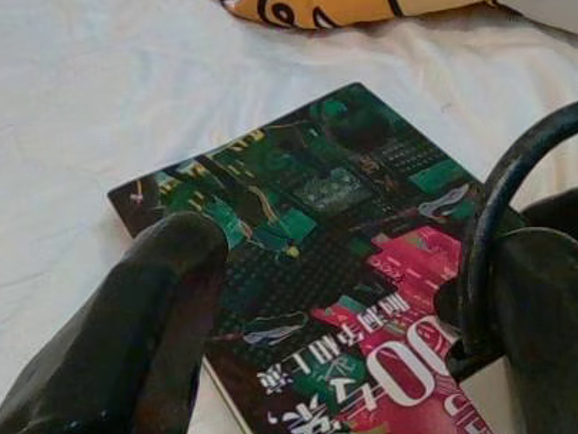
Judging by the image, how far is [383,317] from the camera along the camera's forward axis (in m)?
0.206

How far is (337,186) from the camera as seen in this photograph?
0.251m

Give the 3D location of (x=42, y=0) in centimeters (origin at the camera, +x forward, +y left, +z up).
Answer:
(43.8, 18.8, 16.5)

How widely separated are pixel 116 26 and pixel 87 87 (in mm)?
75

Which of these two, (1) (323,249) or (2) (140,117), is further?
(2) (140,117)

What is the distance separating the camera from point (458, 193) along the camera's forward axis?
0.245 meters

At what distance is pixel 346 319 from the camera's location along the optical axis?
0.207 metres

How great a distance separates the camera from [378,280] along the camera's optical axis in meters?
0.217

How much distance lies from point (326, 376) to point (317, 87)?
18.2 centimetres

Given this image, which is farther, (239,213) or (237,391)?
(239,213)

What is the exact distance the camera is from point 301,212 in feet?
0.794

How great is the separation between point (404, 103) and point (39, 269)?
19.4 centimetres

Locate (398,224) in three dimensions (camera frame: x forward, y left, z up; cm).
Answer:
(23.4, -4.5, -0.3)

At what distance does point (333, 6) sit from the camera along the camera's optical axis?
1.173 ft

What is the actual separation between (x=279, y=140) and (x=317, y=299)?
0.090 m

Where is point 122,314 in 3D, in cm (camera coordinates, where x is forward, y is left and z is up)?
(7.0, 2.0, -1.2)

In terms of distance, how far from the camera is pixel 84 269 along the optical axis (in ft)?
0.804

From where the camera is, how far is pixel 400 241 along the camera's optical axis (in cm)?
22.9

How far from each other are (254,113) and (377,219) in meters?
0.109

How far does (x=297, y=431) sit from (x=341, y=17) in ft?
0.867

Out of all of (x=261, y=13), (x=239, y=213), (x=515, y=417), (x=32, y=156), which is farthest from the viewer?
(x=261, y=13)

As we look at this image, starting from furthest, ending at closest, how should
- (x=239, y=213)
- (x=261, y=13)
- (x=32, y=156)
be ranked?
(x=261, y=13) → (x=32, y=156) → (x=239, y=213)

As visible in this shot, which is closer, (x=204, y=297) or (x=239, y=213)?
(x=204, y=297)
